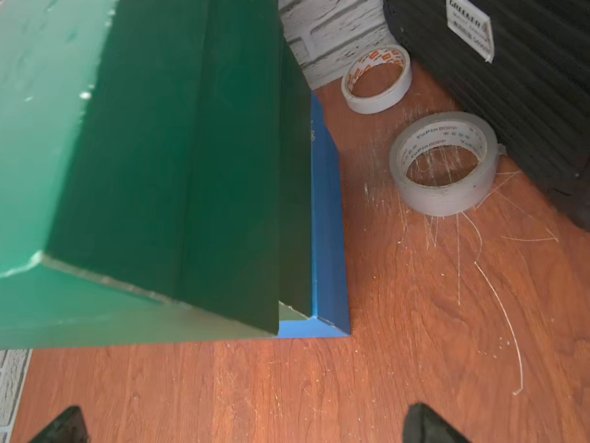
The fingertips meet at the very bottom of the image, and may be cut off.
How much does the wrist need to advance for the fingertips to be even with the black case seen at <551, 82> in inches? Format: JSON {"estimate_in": 7.1}
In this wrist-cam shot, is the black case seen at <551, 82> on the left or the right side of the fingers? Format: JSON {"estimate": "right"}
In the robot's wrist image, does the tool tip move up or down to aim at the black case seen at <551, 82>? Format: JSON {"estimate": "up"}
